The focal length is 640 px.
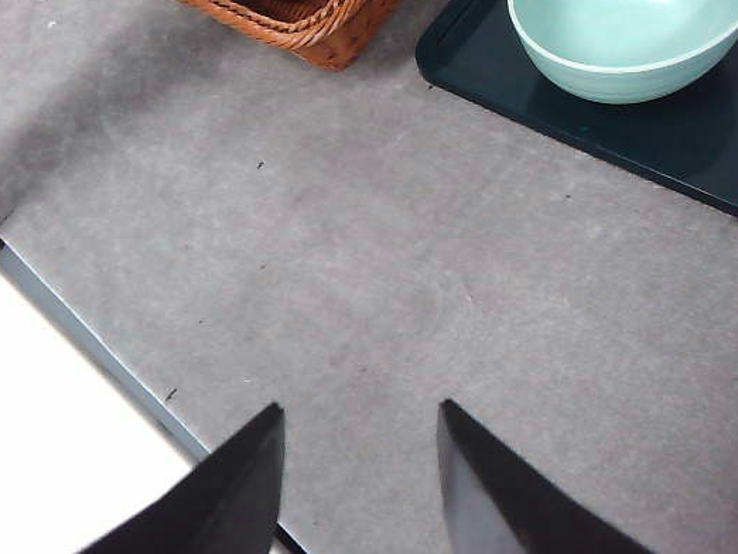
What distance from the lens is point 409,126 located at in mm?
398

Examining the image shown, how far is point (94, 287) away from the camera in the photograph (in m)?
0.42

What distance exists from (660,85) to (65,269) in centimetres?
38.3

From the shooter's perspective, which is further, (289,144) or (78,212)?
(78,212)

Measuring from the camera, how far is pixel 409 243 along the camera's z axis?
1.190ft

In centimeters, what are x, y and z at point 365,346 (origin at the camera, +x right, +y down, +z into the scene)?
(-0.2, 3.8, 34.4)

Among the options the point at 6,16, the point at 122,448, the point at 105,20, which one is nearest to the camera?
the point at 122,448

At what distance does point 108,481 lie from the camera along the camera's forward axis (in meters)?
0.36

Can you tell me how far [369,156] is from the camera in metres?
0.40

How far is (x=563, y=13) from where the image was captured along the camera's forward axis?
1.214 ft

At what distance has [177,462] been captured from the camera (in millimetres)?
351

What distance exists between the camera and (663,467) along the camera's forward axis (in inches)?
10.99

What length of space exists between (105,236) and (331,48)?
201 mm

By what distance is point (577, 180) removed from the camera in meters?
0.35

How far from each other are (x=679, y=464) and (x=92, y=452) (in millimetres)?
307

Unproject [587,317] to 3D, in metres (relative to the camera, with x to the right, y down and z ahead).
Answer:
(0.107, 0.020, 0.315)

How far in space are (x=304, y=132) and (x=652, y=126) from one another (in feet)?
0.69

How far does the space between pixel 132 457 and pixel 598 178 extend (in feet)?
0.99

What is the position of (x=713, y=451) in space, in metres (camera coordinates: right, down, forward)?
(0.146, 0.074, 0.276)

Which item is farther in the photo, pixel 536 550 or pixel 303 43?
pixel 303 43

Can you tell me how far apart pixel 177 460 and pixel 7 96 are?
0.38 m

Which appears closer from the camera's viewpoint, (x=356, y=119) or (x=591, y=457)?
(x=591, y=457)

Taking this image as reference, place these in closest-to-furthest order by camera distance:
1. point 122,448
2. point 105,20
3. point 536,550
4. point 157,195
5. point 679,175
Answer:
point 536,550 → point 679,175 → point 122,448 → point 157,195 → point 105,20
